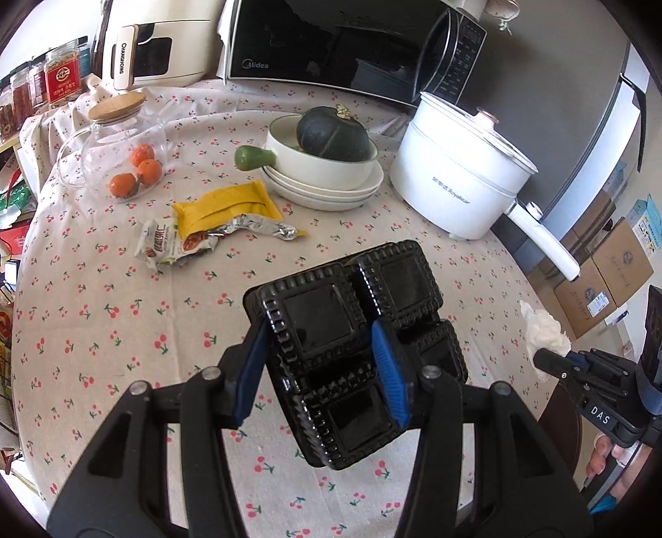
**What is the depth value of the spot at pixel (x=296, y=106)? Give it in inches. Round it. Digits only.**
15

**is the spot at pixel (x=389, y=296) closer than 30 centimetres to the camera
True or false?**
True.

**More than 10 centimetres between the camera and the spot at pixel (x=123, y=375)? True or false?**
True.

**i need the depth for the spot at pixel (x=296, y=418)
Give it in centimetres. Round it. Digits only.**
10

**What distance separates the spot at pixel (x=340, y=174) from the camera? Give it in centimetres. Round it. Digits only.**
28

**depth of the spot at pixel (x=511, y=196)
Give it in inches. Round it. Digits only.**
12

